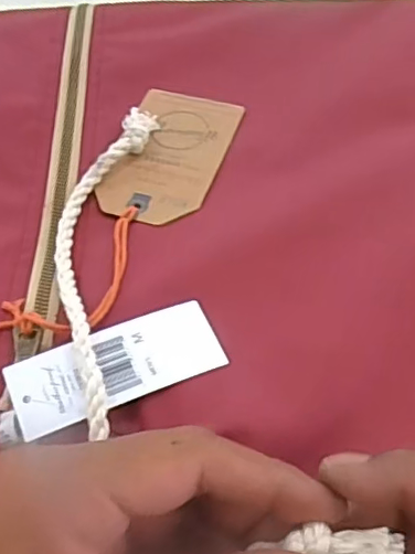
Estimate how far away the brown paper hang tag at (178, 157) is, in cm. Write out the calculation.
Edges: (200, 97), (139, 222)
True size ≈ 7.4 cm
Size in pixels = √((200 − 139)² + (222 − 97)²) = 139 px
Focal length ≈ 620 px
Distance from the camera = focal length × true size ÷ size in pixels = 620 × 7.4 ÷ 139 = 33.0 cm
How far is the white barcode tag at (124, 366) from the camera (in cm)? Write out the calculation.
Edges: (8, 414), (214, 333)
True size ≈ 8.6 cm
Size in pixels = √((214 − 8)² + (414 − 333)²) = 221 px
Distance from the camera = focal length × true size ÷ size in pixels = 620 × 8.6 ÷ 221 = 24.1 cm
